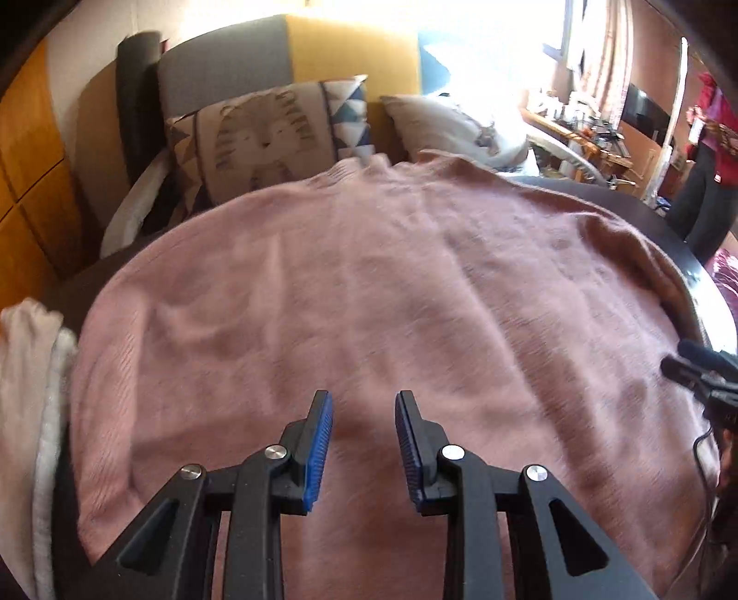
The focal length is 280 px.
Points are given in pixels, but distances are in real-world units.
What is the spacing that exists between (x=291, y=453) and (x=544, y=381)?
0.14 m

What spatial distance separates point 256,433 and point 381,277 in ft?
0.41

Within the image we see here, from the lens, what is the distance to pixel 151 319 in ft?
0.58

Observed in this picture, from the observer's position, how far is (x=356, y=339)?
0.16 meters

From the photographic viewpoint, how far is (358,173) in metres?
0.28

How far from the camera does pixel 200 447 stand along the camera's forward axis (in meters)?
0.12

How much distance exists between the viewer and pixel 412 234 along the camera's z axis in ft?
0.72

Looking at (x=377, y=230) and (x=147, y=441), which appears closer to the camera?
(x=147, y=441)

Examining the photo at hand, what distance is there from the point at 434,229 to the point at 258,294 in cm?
14.8

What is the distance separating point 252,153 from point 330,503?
65.9 centimetres

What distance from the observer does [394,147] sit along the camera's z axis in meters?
0.71

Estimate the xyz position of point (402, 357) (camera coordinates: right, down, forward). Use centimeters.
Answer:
(2.1, 2.2, 15.5)

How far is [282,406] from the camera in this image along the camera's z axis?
139 millimetres

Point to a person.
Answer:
(710, 138)

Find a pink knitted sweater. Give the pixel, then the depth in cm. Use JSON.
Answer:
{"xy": [369, 300], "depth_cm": 18.1}

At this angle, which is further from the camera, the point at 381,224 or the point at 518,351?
the point at 381,224

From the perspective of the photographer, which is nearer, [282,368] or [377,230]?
[282,368]

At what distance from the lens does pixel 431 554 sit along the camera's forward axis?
0.310 ft

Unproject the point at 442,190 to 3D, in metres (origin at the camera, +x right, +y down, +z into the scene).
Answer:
(0.080, -0.132, 0.267)
